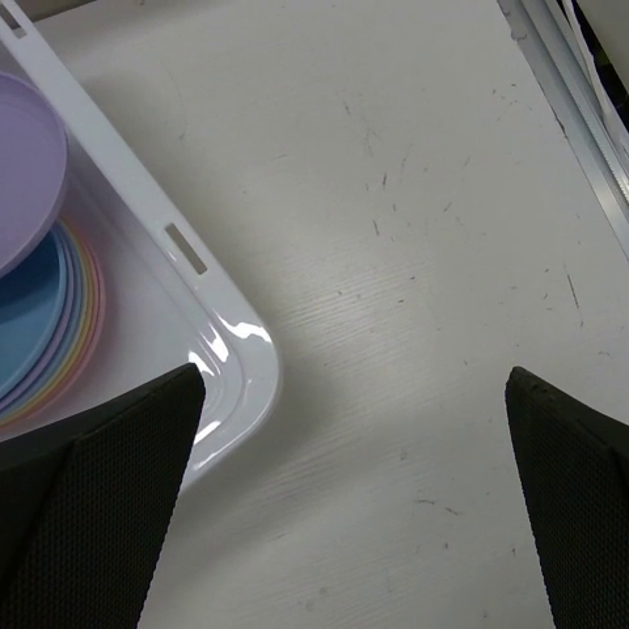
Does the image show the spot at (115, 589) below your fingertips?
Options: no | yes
yes
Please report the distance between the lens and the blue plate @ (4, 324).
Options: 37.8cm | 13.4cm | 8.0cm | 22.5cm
37.8cm
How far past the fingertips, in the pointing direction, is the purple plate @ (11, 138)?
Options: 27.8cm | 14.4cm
27.8cm
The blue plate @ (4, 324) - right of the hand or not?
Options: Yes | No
No
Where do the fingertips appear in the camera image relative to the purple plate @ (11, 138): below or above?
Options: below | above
below
